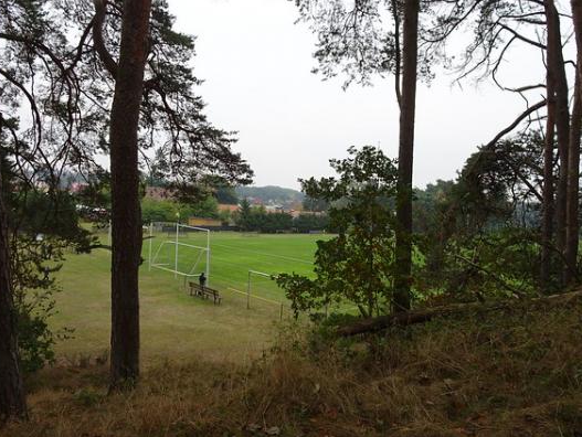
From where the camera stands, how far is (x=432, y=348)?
3804 mm

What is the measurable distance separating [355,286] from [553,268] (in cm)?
451

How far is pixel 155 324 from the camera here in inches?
640

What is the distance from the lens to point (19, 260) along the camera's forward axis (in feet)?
26.6

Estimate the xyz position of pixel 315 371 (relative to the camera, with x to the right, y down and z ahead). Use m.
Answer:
(0.17, 1.11, 3.37)

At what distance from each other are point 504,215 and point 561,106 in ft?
7.28

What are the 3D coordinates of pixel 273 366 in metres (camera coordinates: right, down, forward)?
(-0.13, 1.06, 3.31)

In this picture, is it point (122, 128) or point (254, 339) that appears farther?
point (254, 339)

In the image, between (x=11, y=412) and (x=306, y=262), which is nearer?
(x=11, y=412)

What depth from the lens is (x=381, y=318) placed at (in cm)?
463

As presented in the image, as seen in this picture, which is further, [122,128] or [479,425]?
[122,128]

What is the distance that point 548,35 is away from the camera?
873cm

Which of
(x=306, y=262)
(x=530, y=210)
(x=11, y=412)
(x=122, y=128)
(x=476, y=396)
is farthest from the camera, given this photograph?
(x=306, y=262)

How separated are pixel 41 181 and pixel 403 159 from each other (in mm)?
6588

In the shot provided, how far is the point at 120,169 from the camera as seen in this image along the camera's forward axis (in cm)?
559

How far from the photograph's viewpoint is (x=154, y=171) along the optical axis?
967 cm

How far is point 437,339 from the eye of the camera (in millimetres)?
3973

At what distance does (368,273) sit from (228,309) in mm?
15745

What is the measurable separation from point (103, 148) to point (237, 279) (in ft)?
65.9

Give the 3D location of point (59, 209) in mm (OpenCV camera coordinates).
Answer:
(-4484, -182, 8825)

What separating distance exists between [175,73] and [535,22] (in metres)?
7.37

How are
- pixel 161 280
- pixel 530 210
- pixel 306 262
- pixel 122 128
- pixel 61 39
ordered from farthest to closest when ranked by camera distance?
pixel 306 262
pixel 161 280
pixel 530 210
pixel 61 39
pixel 122 128

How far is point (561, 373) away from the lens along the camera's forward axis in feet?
9.84
